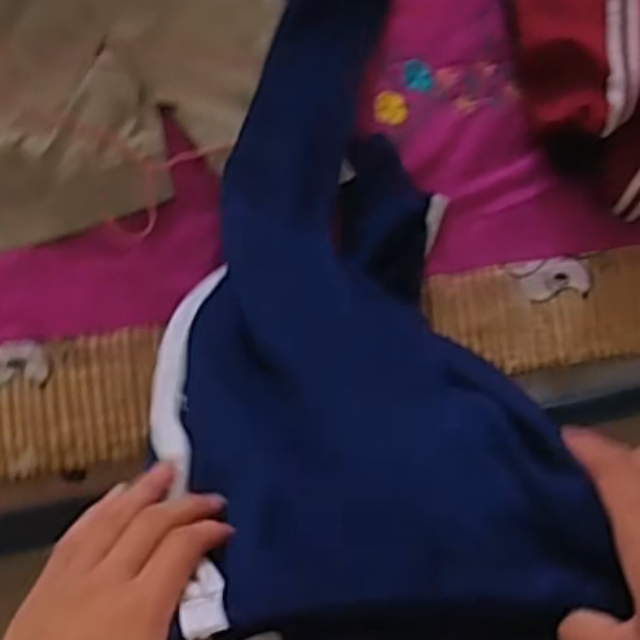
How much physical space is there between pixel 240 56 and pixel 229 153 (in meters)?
0.124

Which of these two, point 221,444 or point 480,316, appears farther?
point 480,316

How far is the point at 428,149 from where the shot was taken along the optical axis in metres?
0.990

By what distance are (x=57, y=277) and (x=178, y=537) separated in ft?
1.752

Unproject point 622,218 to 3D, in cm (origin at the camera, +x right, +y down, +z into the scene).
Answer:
(34.2, -11.5, 99.5)

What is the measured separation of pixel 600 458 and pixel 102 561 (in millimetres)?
249

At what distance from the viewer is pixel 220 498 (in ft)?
1.690

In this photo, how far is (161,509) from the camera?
0.478 m

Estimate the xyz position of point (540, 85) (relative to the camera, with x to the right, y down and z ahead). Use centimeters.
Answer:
(24.5, -26.0, 98.4)

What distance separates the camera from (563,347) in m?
1.013

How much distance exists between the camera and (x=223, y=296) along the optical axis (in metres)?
0.760

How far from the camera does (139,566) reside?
0.443 meters

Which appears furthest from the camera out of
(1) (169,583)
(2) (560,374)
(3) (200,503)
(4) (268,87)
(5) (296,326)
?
(2) (560,374)

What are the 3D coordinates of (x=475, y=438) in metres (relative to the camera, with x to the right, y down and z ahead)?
(0.085, 0.065, 0.483)

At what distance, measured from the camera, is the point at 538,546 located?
0.418 metres

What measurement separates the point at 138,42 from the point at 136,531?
621 mm

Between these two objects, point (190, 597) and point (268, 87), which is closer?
point (190, 597)

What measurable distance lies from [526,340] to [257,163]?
366 millimetres

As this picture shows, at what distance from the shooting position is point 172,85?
94.3cm

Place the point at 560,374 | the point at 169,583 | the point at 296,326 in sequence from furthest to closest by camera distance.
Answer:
the point at 560,374 > the point at 296,326 > the point at 169,583

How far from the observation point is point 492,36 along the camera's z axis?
101.2cm

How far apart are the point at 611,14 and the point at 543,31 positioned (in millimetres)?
75
